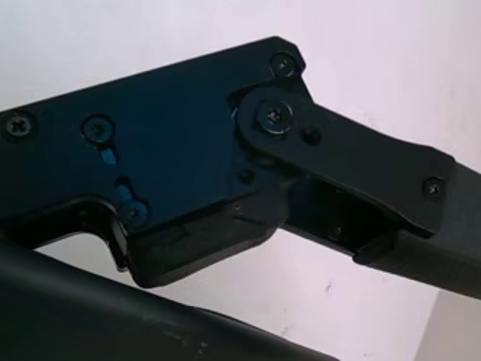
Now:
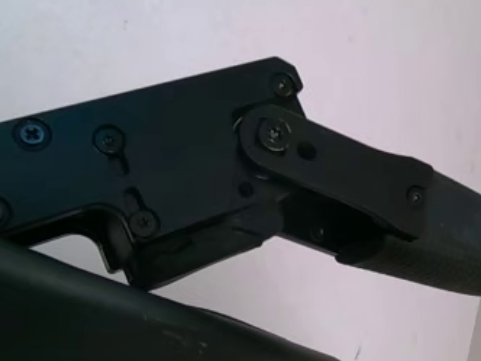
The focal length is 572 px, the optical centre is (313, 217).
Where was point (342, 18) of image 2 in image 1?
out of view
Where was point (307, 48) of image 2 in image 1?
out of view
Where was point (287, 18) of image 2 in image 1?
out of view
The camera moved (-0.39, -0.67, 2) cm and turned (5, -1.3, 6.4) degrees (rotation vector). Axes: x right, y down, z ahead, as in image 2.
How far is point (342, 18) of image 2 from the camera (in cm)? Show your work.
In image 1: out of view, so can't triangulate
Estimated depth: about 33.7 cm
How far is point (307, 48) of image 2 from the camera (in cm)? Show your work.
In image 1: out of view, so can't triangulate
Estimated depth: about 30.9 cm
